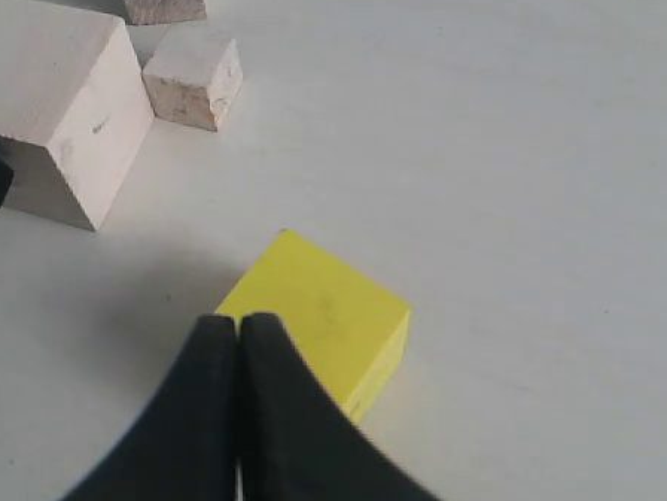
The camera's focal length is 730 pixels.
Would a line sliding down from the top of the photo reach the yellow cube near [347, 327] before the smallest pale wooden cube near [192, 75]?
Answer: No.
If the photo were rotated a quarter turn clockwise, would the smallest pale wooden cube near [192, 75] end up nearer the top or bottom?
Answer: Top.
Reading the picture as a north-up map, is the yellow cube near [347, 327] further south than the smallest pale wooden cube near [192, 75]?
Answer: Yes.
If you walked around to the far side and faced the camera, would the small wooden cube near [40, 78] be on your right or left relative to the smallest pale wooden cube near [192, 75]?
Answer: Right.
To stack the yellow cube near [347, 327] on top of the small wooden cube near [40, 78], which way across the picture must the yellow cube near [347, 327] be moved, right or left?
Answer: Left.
